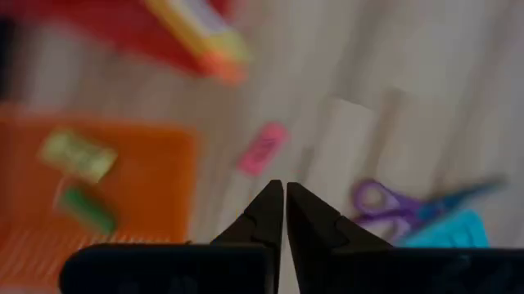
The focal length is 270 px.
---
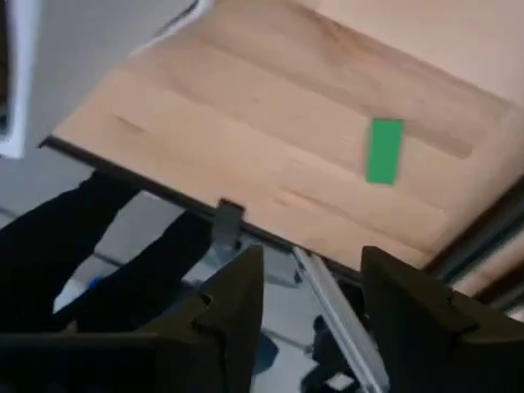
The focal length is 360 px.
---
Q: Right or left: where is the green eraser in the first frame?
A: Left
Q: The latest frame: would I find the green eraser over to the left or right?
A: Right
